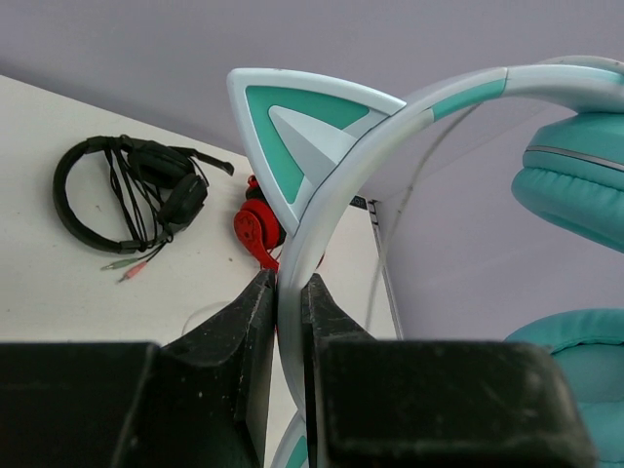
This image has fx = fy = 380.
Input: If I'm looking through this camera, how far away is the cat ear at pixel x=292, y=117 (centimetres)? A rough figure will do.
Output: 11 centimetres.
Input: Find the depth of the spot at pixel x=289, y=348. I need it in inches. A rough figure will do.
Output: 5 inches.
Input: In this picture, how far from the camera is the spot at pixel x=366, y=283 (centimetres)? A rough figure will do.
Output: 82 centimetres.
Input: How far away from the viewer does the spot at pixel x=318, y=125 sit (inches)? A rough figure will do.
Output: 5 inches.
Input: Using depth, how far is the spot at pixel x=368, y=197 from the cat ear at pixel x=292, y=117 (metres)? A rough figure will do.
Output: 0.87 metres.
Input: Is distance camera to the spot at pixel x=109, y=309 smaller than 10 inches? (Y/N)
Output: N.
